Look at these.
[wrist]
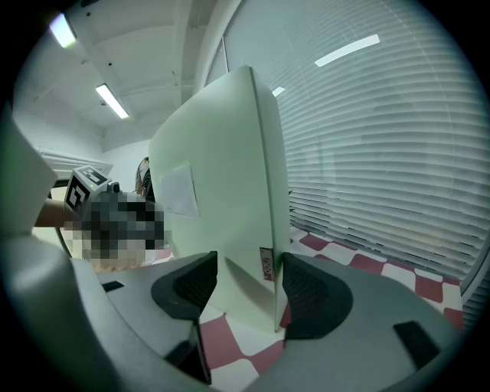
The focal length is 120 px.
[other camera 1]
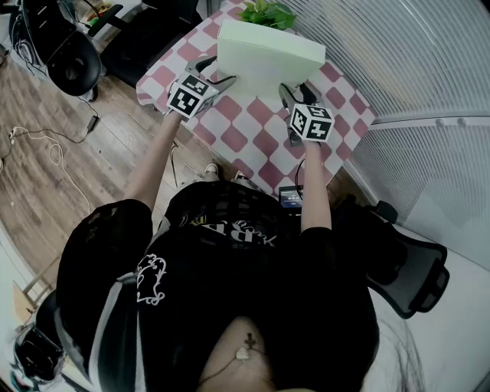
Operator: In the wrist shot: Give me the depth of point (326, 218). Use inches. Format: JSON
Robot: {"answer_in": 14.1}
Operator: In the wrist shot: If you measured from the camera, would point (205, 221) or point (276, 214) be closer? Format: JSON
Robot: {"answer": "point (276, 214)"}
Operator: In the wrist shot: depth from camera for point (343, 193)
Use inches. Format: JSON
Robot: {"answer_in": 11.3}
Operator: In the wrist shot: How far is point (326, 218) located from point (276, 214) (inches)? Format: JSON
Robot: {"answer_in": 15.2}
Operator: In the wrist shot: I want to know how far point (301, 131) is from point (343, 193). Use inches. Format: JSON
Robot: {"answer_in": 10.1}
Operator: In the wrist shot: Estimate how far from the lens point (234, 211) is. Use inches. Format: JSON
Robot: {"answer_in": 3.6}
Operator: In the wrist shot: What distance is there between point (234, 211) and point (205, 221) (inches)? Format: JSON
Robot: {"answer_in": 1.5}
